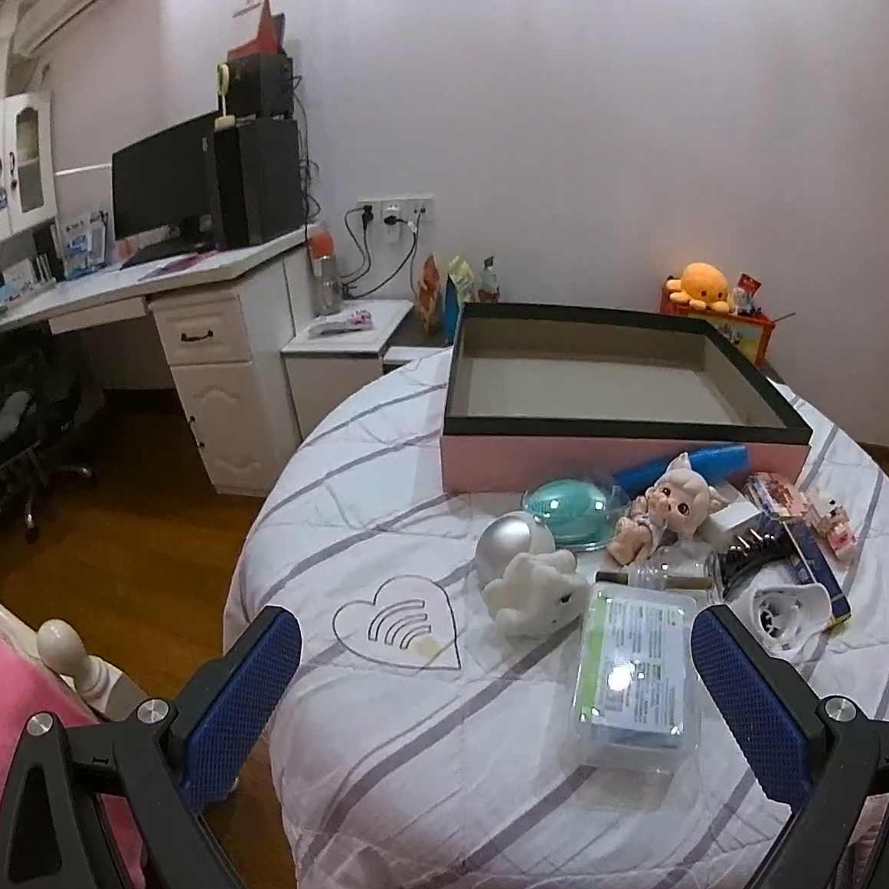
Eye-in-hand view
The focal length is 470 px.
- Compared with 6.3 cm, is the white figurine near (539, 593) narrower?
[A] Yes [B] No
- A
- To reach the orange plush near (701, 285), does the white figurine near (539, 593) need to go left or right, judging by the image?
[A] left [B] right
- B
- The white figurine near (539, 593) is the goal: which vertical direction on screen gets the pink box near (551, 389) there?
[A] up [B] down
- B
- If the robot picked up the orange plush near (701, 285) and carried it to the white figurine near (539, 593), would that object end up farther from the camera or closer to it than where it started?
[A] farther [B] closer
- B
- To get to the pink box near (551, 389), must the orange plush near (701, 285) move right or left in the picture?
[A] left [B] right
- A
- what's the camera-frame offset from the striped cover near (428, 786) to the white figurine near (539, 593) (left/right, up/down, forward/back)?
[A] 5.0 cm left, 8.0 cm down, 4.6 cm forward [B] 5.0 cm right, 8.0 cm up, 4.6 cm forward [C] 5.0 cm left, 8.0 cm up, 4.6 cm forward [D] 5.0 cm right, 8.0 cm down, 4.6 cm forward
- B
- Considering only the image's vertical axis, to reach the white figurine near (539, 593), which way does the orange plush near (701, 285) need to move?
[A] up [B] down
- B
